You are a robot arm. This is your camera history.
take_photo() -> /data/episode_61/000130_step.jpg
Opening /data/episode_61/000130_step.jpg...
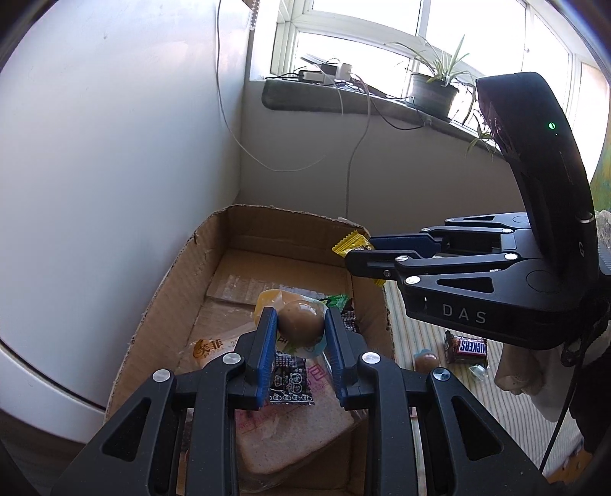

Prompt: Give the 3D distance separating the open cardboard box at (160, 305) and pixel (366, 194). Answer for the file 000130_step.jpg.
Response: That's roughly 58.6 centimetres.

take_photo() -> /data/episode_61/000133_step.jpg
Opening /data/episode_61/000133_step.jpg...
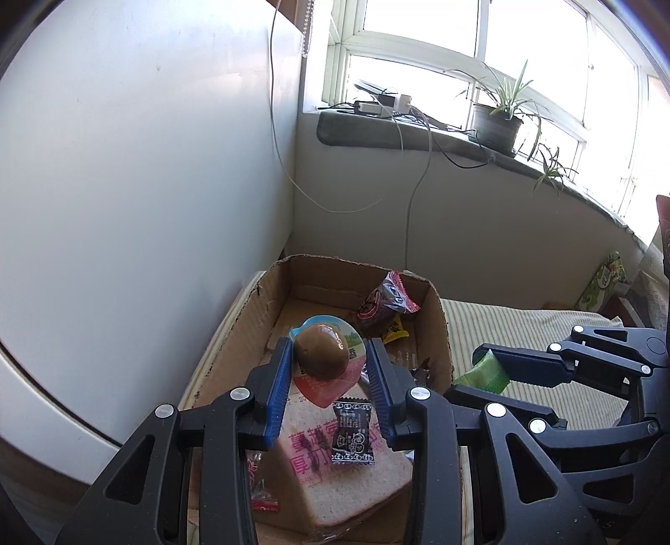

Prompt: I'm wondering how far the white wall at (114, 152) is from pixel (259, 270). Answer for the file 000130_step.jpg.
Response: Straight line: 19.5 centimetres.

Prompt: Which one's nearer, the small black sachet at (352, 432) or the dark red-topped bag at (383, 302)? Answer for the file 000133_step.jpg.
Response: The small black sachet sits closer.

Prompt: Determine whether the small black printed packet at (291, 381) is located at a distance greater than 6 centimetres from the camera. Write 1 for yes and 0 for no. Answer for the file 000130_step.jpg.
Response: 1

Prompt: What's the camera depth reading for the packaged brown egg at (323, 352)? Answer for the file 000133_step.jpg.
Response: Estimated at 10.9 centimetres.

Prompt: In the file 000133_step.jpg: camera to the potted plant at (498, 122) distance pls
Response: 44.8 centimetres.

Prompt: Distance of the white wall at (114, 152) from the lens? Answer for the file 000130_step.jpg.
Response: The camera is 14.0 centimetres from the white wall at (114, 152).

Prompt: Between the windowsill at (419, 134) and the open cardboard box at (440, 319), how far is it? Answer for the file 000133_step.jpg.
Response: Roughly 45.5 centimetres in a straight line.

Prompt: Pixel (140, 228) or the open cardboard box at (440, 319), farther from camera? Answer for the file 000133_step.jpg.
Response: The open cardboard box at (440, 319) is the farther one.

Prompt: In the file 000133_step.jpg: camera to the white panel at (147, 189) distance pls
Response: 14.3 centimetres or so.

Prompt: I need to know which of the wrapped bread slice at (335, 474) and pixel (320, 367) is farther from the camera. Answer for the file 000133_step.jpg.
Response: The wrapped bread slice at (335, 474) lies farther out.

